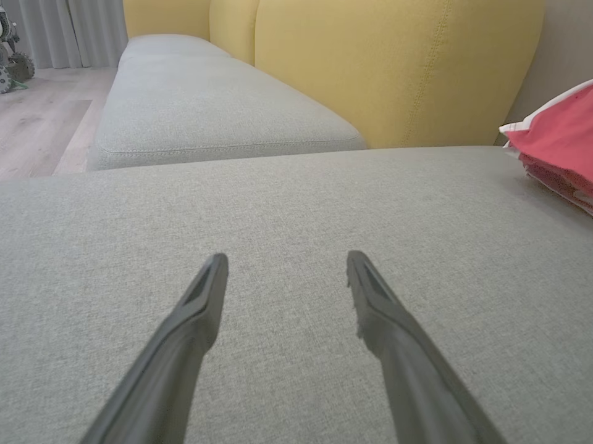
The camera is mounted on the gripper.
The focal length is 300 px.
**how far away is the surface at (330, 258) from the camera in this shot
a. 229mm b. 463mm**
a

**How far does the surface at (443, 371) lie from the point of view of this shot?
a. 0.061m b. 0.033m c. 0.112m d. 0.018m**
a

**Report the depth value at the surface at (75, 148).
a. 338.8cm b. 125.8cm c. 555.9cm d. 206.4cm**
b

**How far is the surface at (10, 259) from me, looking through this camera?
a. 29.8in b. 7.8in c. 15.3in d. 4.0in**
b

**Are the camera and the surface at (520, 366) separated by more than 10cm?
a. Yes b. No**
a

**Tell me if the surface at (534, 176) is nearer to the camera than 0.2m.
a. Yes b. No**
b

